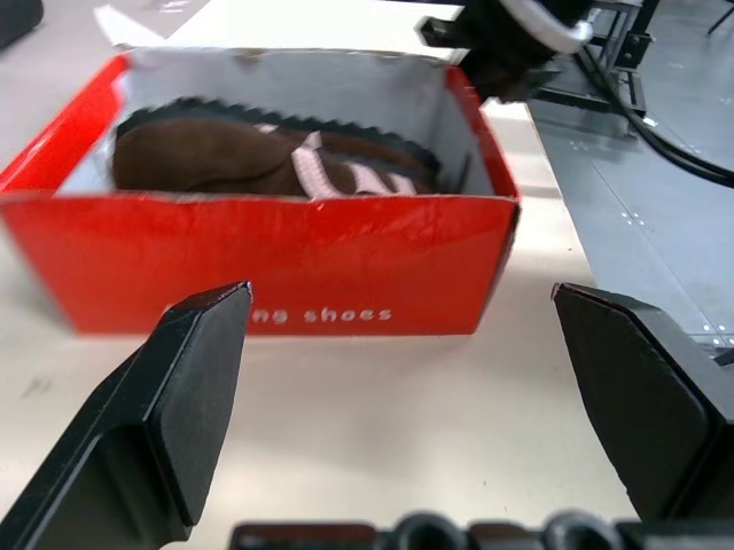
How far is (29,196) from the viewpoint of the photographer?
0.489 feet

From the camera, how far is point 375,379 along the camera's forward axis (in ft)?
0.613

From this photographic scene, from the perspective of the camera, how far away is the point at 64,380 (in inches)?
7.07

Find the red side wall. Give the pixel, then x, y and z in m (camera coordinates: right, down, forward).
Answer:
(264,269), at (-0.039, -0.002, 0.172)

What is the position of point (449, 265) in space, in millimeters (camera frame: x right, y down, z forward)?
(32, -4, 176)

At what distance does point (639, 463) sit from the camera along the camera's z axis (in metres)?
0.072

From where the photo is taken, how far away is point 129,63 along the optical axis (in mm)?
234

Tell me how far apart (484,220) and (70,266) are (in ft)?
0.509

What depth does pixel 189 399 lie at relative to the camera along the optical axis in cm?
6.7

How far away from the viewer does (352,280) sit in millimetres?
180

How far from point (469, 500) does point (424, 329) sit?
0.073 metres

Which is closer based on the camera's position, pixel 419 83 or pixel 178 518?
pixel 178 518

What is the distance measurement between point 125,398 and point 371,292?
130 mm

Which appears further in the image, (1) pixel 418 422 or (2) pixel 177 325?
(1) pixel 418 422

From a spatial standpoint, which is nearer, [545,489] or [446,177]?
[545,489]

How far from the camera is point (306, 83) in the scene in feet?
0.841

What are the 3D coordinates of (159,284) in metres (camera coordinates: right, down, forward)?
(-0.080, 0.003, 0.174)

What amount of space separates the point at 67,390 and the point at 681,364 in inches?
7.95
